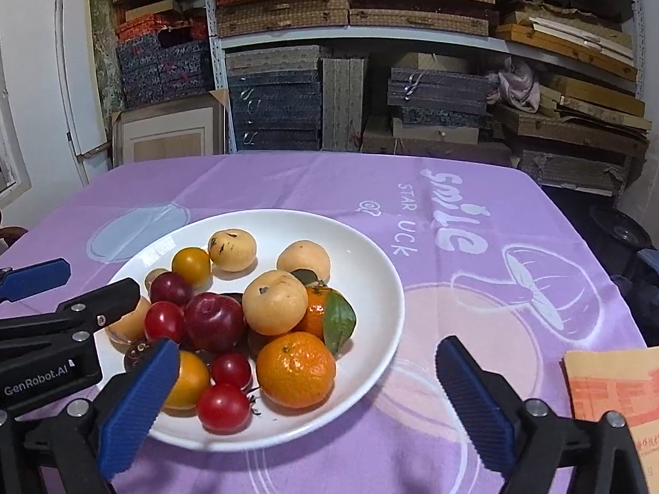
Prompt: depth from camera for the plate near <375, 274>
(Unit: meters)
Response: 0.265 m from the camera.

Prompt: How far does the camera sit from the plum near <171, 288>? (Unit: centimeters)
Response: Close to 23.1 cm.

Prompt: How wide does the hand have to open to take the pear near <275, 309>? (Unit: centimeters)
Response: I'd say 4.3 cm.

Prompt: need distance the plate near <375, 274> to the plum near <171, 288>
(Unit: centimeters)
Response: Around 16.4 cm.

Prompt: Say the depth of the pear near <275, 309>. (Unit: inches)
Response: 7.4 in or so.

